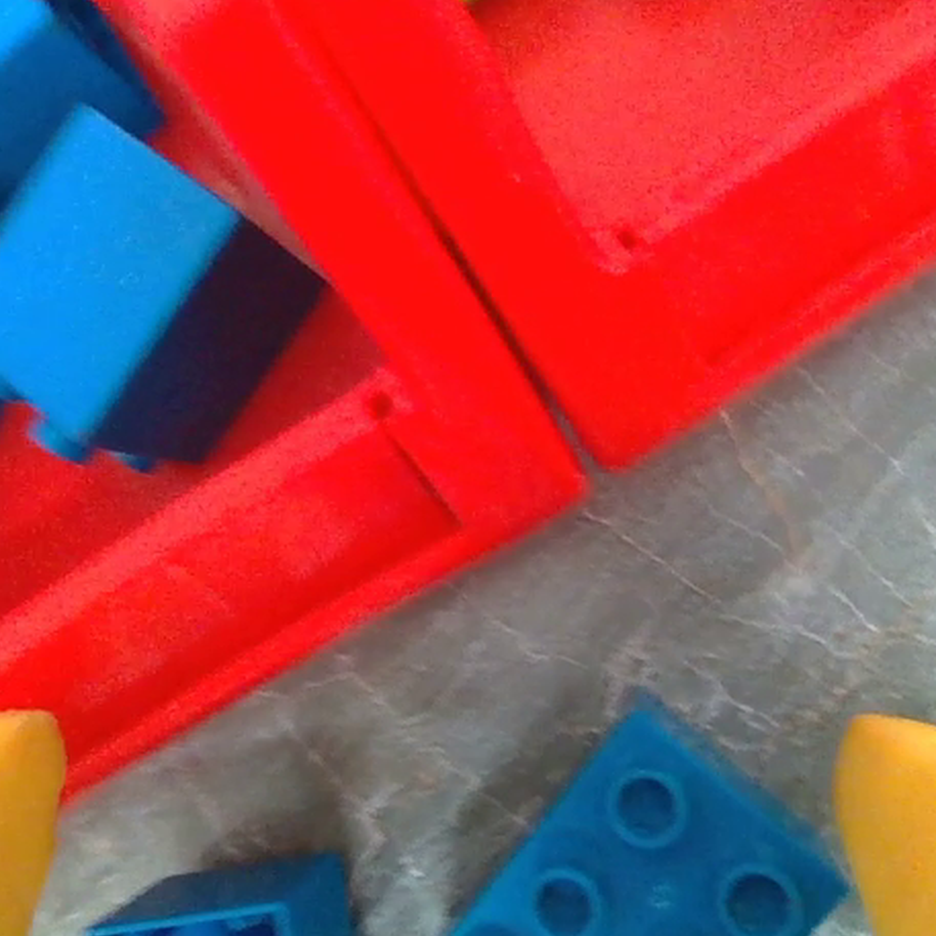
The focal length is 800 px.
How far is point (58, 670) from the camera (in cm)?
9.3
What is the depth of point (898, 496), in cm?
11.4
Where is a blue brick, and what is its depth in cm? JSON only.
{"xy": [281, 906], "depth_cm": 10.5}
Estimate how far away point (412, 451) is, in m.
0.085
